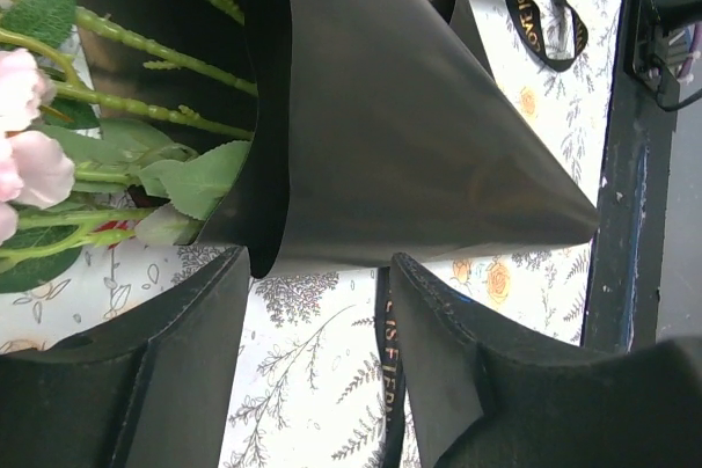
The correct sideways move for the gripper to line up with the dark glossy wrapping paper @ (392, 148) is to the right.
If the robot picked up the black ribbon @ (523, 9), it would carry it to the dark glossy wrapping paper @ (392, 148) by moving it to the left in the frame.
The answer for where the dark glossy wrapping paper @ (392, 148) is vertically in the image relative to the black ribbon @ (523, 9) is down.
